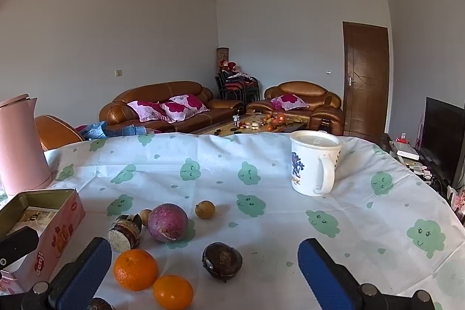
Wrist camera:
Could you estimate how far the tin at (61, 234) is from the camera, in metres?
That's 0.266 metres.
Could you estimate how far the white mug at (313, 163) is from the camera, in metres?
That's 0.334 metres.
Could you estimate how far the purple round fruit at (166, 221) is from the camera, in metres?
That's 0.264 metres.
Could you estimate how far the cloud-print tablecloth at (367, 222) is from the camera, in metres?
That's 0.270 metres.
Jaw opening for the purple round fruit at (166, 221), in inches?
Best guess: 2.0 inches.
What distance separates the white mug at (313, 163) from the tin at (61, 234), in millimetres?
About 398 millimetres.
